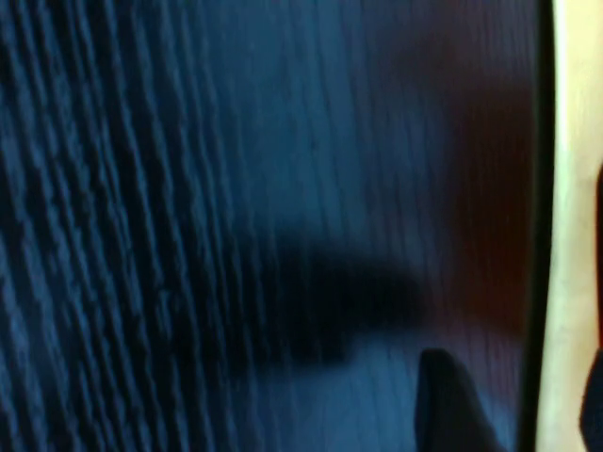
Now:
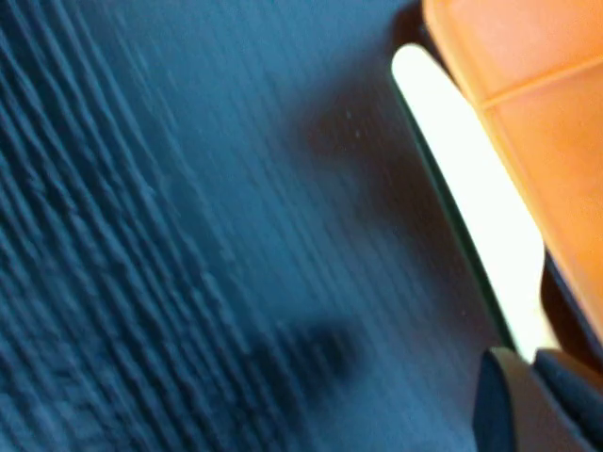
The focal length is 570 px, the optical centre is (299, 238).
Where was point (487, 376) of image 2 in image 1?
on the gripper
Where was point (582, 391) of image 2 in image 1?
on the gripper
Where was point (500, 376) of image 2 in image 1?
on the gripper
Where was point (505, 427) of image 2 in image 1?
on the gripper
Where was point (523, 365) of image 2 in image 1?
on the gripper
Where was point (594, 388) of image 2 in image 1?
on the gripper
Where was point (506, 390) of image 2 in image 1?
on the gripper
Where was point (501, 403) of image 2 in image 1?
on the gripper
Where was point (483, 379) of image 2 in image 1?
on the gripper
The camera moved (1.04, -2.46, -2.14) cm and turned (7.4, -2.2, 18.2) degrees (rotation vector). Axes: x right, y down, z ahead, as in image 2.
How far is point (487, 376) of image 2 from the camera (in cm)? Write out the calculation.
In image 1: it moves with the camera, so can't triangulate
Depth: about 11.0 cm
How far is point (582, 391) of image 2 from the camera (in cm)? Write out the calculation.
In image 1: it moves with the camera, so can't triangulate
Depth: about 9.7 cm
